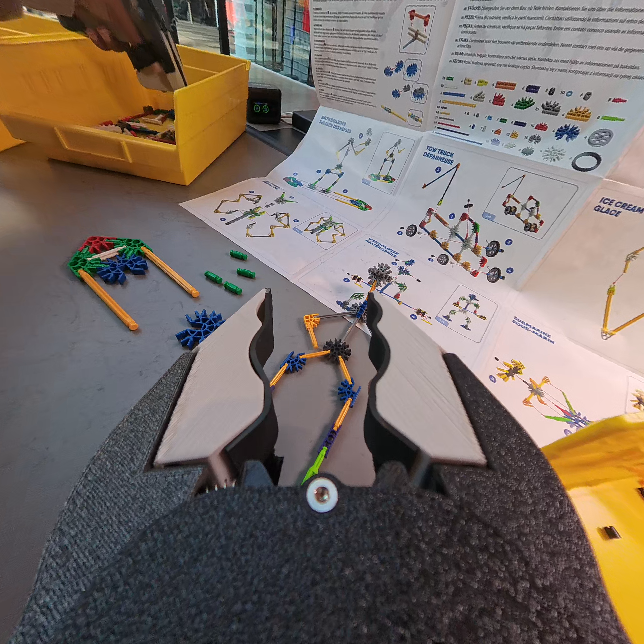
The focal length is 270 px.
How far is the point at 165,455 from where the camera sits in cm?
6.2

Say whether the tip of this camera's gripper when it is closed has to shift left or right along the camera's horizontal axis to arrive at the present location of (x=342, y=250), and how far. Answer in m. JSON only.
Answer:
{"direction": "right", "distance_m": 0.024}

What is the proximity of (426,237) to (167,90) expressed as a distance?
0.437m

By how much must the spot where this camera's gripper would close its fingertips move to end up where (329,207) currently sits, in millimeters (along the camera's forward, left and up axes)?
(224, -10, 145)

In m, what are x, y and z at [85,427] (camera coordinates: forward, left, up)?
(0.162, 0.142, -0.063)

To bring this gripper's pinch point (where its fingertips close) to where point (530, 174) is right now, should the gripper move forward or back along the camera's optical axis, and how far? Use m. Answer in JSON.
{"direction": "forward", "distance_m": 0.118}

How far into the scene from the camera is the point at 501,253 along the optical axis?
0.305 meters

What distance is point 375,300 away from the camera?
0.412ft

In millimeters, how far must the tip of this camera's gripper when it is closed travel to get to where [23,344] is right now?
215

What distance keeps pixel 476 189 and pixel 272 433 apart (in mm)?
348

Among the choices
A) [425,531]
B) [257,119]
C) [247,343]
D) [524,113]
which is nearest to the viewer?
[425,531]

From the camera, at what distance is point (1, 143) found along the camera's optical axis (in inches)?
13.52

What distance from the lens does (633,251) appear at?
0.247m

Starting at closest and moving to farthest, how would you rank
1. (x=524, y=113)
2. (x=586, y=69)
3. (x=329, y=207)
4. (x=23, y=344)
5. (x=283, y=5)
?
(x=23, y=344) → (x=586, y=69) → (x=524, y=113) → (x=329, y=207) → (x=283, y=5)

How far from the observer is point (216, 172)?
400mm

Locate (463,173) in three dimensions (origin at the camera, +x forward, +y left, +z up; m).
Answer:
(0.311, -0.163, 0.171)

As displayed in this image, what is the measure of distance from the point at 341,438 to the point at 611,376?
10.38 inches

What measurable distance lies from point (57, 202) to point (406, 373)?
16.28 inches

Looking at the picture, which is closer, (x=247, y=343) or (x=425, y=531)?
(x=425, y=531)

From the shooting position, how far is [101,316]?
0.214 m

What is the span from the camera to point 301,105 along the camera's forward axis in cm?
351.4

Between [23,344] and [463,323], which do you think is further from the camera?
[463,323]

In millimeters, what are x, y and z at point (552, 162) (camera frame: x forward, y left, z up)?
(257, -219, 152)

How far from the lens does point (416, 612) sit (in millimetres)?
39

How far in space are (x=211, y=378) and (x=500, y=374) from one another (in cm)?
24.4

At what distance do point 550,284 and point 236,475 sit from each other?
0.351 m

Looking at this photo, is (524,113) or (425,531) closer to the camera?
(425,531)
